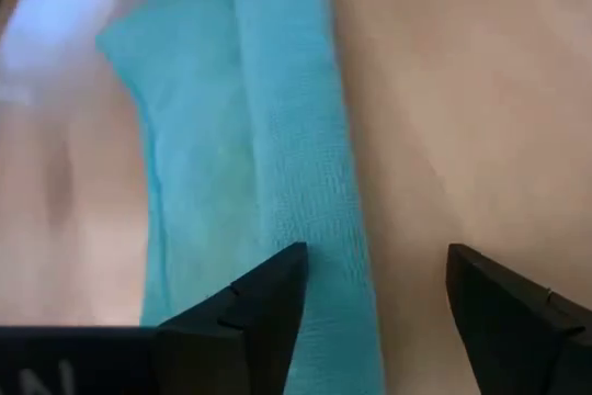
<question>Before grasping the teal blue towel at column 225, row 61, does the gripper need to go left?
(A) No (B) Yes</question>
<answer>(B) Yes</answer>
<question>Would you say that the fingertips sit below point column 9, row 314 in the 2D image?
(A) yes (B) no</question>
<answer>(B) no</answer>
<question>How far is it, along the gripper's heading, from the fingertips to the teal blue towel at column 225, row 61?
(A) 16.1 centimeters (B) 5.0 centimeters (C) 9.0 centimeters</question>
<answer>(C) 9.0 centimeters</answer>
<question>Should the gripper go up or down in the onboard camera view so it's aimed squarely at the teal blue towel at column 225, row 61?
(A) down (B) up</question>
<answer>(B) up</answer>
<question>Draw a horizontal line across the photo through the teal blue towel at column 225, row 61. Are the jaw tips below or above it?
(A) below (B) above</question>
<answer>(A) below</answer>
